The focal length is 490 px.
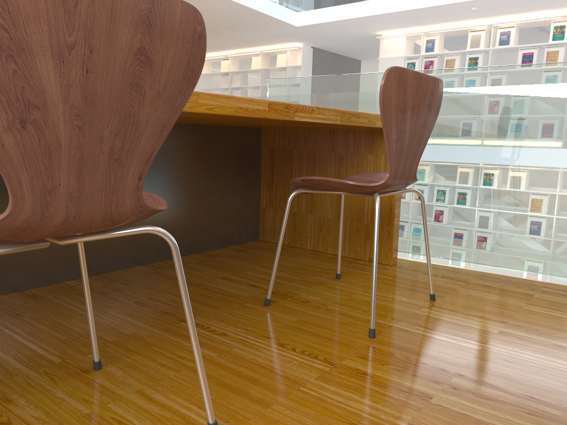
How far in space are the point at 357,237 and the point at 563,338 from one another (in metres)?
0.94

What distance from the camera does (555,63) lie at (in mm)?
1738

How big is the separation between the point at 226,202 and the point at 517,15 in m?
6.47

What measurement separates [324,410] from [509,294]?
1038mm

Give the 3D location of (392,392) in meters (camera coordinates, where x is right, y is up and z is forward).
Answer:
(0.22, -0.37, 1.00)

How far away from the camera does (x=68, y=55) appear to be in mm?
572

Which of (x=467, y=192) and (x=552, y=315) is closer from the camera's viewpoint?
(x=552, y=315)

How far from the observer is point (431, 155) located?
6.62 ft

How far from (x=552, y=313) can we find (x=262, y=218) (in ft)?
4.42

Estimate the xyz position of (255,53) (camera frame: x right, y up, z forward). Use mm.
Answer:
(-574, 3269, 10085)

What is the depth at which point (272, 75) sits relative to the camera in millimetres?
14113

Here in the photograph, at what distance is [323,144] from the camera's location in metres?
2.18

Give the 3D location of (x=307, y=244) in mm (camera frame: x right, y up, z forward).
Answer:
(112, -148, 2281)

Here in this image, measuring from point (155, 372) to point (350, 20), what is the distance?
24.0ft

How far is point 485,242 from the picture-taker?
1.93 m

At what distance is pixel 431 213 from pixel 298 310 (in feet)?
2.82

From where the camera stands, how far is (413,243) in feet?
6.88

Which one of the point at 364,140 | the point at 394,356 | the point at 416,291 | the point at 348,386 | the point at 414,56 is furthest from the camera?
the point at 414,56

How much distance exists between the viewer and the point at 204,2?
7143mm

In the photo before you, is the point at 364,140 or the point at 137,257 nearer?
the point at 137,257

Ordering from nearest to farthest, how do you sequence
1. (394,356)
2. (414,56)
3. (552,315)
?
(394,356), (552,315), (414,56)

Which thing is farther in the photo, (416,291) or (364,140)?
(364,140)

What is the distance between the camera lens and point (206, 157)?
213cm
